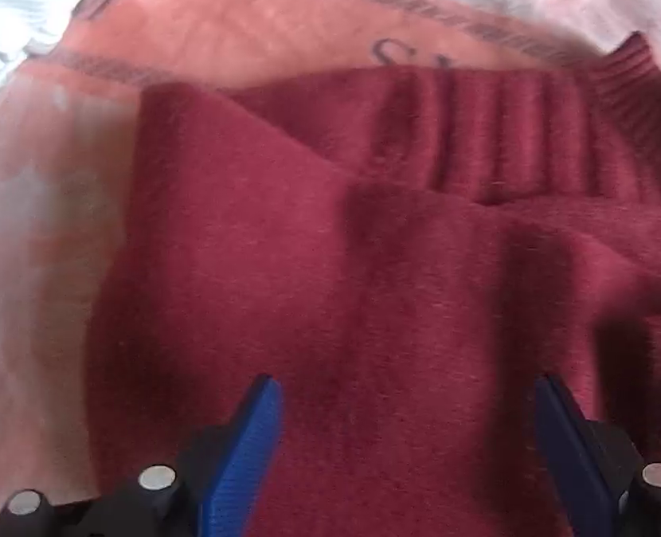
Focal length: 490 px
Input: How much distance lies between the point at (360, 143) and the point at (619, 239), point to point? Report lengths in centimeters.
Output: Around 12.0 centimeters.
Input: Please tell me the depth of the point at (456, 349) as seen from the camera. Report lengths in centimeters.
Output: Somewhere near 16.1 centimeters.
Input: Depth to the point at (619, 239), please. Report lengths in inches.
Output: Close to 7.3 inches.
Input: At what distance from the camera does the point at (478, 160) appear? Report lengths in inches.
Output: About 7.9 inches from the camera.
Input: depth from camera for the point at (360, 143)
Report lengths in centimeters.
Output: Approximately 19.7 centimeters.
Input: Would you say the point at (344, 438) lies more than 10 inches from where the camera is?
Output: No.
